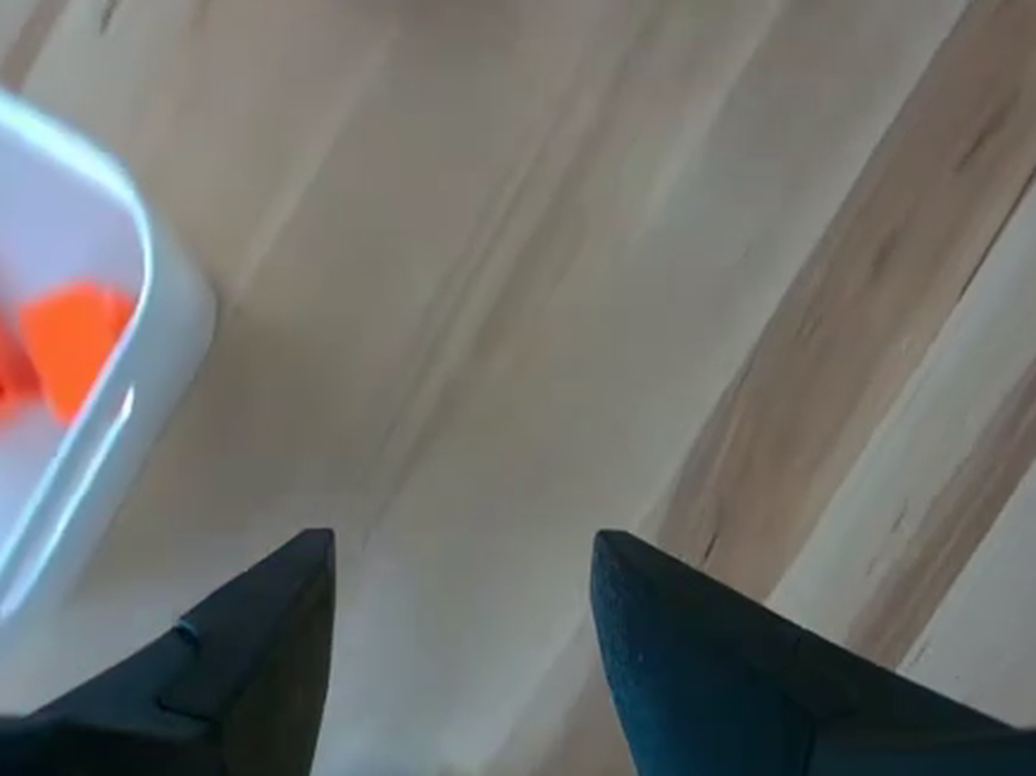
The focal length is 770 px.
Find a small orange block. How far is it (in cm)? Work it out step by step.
Position in the image: (75, 322)
Edge pixels: (41, 378), (92, 282)
Apparent size = √((92 - 41)² + (378 - 282)²) = 109 px
Actual size ≈ 2.8 cm
Distance from the camera = focal length × actual size / apparent size = 770 × 2.8 / 109 = 19.8 cm
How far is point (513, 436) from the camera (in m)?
0.224
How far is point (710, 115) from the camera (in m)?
0.217
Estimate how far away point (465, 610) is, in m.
0.228
